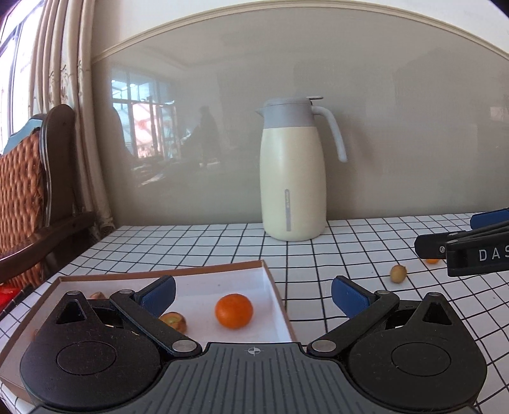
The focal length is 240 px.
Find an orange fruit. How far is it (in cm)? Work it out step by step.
Location: (234, 309)
Edge pixels: (216, 317), (252, 305)
Size in pixels = √((252 - 216)² + (317 - 305)²) = 38 px
Real size ≈ 4.1 cm
Distance from the camera = focal length × real size / size in pixels = 240 × 4.1 / 38 = 25.9 cm
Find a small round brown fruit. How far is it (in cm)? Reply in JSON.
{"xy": [174, 319], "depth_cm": 23.9}
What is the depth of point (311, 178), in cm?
42.0
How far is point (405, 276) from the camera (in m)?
0.285
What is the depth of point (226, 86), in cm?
50.2
